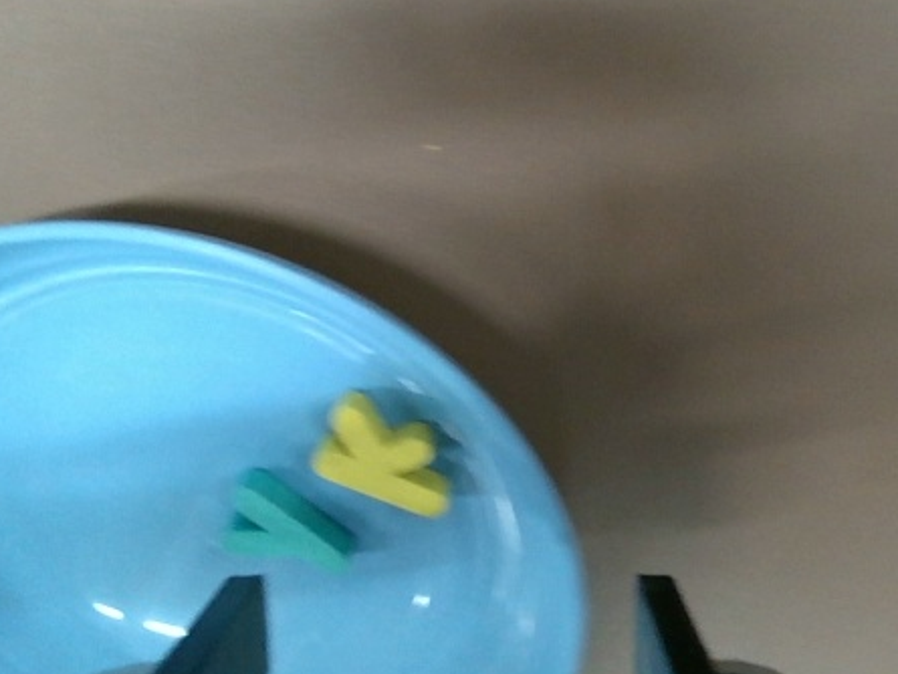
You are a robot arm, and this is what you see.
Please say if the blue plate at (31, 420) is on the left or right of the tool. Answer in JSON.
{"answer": "left"}

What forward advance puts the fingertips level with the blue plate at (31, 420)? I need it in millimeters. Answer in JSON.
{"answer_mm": 27}

